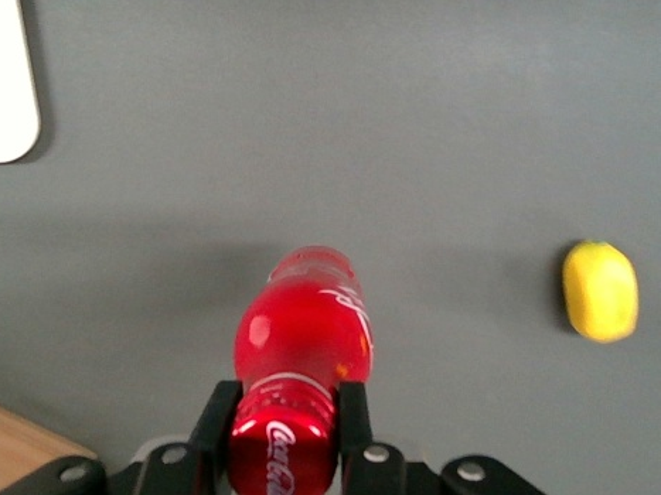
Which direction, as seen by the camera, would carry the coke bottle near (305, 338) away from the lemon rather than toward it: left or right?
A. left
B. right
A
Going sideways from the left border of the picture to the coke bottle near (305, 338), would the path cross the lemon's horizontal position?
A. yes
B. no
B
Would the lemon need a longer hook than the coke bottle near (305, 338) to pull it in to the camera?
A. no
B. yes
B
